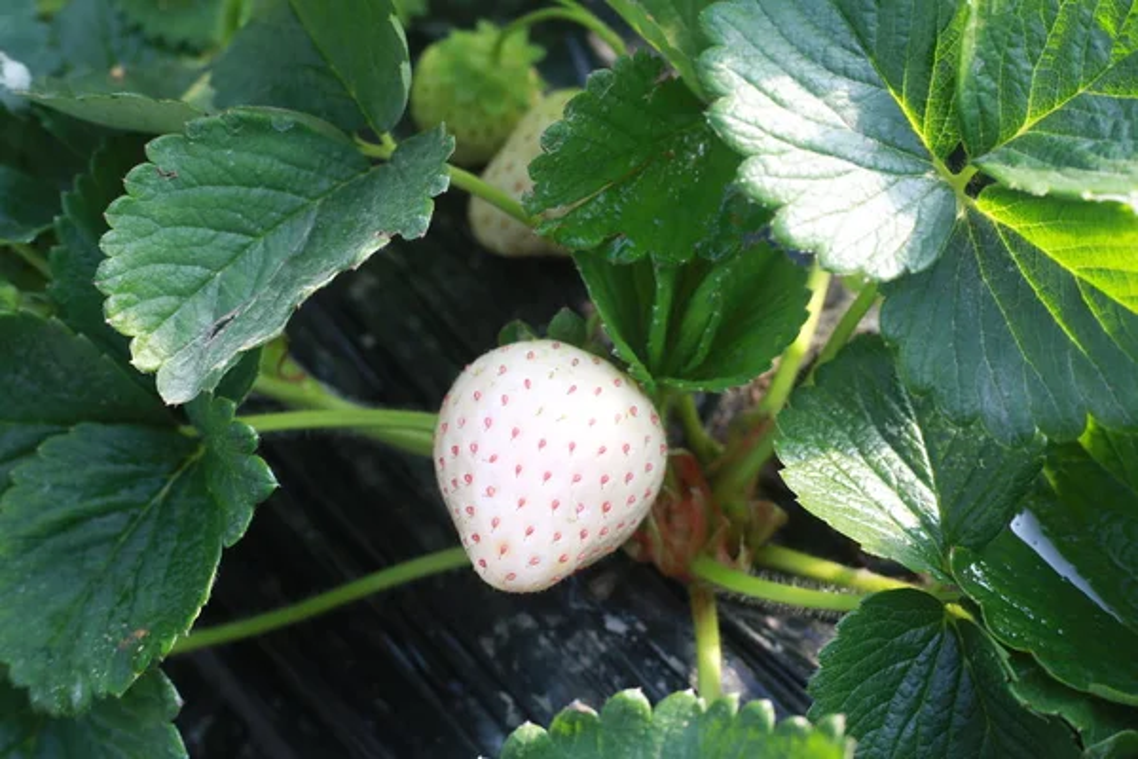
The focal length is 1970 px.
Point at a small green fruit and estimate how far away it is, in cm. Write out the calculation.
Location: (477, 90)
Edge pixels: (446, 128), (520, 33)
Size in the image = sqrt((520 - 446)^2 + (128 - 33)^2) = 120 px
True size: about 2.5 cm
Depth = focal length * true size / size in the image = 1970 * 2.5 / 120 = 41.0 cm
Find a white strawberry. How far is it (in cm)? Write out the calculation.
Location: (545, 462)
Edge pixels: (516, 591), (571, 346)
Size in the image = sqrt((571 - 516)^2 + (591 - 346)^2) = 251 px
True size: about 3.8 cm
Depth = focal length * true size / size in the image = 1970 * 3.8 / 251 = 29.8 cm
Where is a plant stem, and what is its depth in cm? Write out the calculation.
Location: (323, 602)
Edge pixels: (171, 651), (463, 553)
Size in the image = sqrt((463 - 171)^2 + (651 - 553)^2) = 308 px
True size: about 5.3 cm
Depth = focal length * true size / size in the image = 1970 * 5.3 / 308 = 33.9 cm
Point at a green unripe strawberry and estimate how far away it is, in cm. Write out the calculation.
Location: (518, 185)
Edge pixels: (499, 255), (543, 97)
Size in the image = sqrt((543 - 499)^2 + (255 - 97)^2) = 164 px
True size: about 3.2 cm
Depth = focal length * true size / size in the image = 1970 * 3.2 / 164 = 38.4 cm
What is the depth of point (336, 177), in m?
0.317
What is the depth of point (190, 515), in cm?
31.1
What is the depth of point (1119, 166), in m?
0.276
